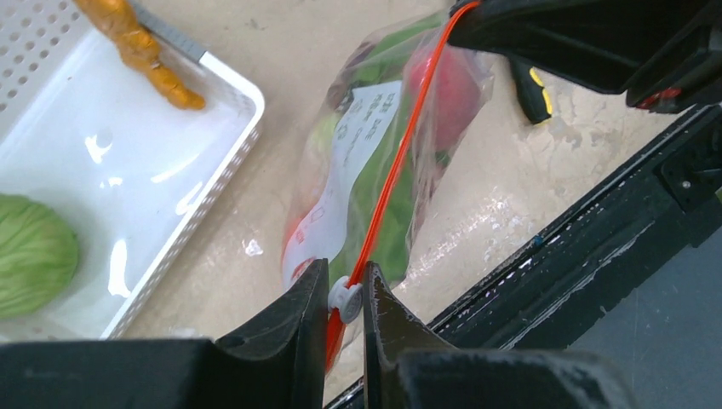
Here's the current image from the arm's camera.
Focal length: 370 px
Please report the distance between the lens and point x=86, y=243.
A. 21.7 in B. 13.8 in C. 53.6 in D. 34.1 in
B
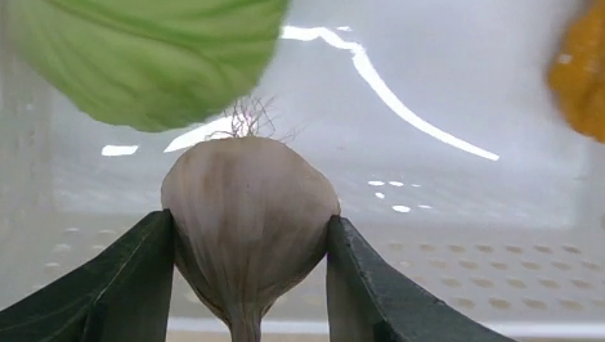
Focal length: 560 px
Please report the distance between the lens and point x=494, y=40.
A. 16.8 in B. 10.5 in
B
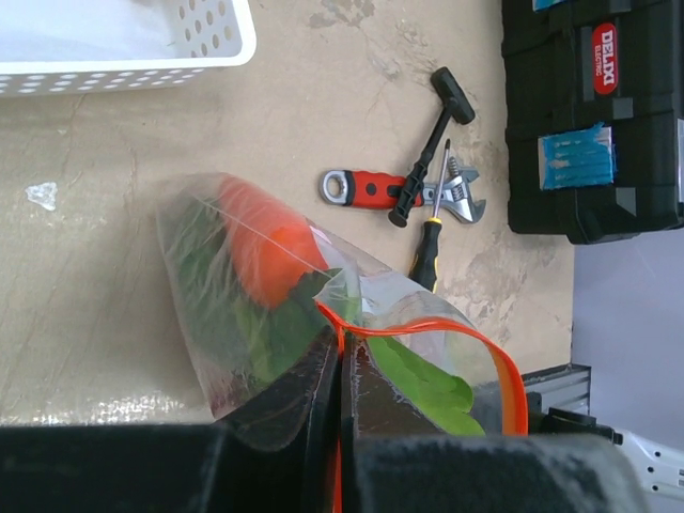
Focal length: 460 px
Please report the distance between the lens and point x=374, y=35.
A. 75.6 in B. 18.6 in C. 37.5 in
B
